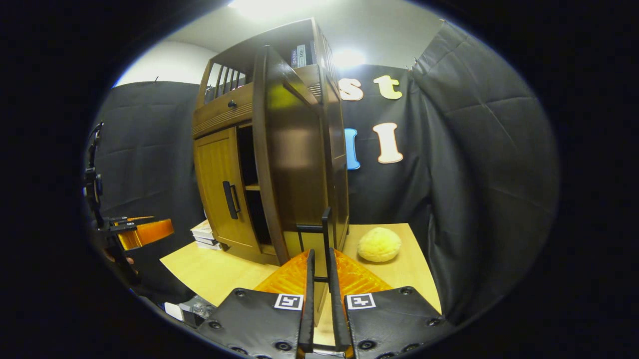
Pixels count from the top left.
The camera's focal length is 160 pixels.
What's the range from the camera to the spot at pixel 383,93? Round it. In this image, the depth of the spot at pixel 383,93 is roughly 90 cm.
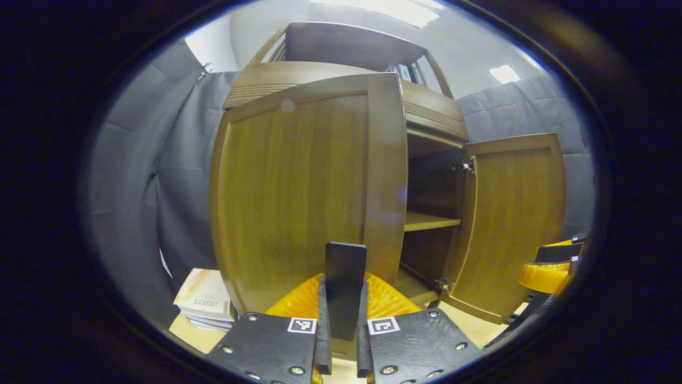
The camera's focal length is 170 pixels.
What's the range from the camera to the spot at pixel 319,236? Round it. In this image, the depth of the spot at pixel 319,236 is roughly 15 cm.
